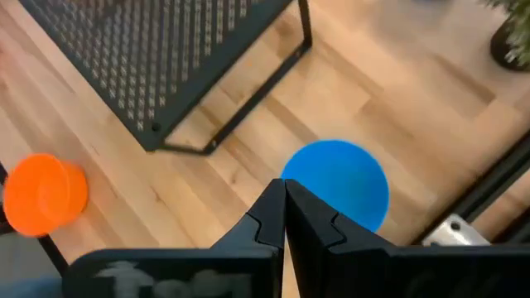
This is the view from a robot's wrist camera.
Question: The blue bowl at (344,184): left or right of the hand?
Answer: Right, that's it.

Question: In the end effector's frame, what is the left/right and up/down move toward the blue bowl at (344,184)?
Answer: Move the gripper 0.089 m right and 0.104 m down.

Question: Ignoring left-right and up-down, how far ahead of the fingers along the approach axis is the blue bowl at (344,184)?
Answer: 0.204 m ahead.

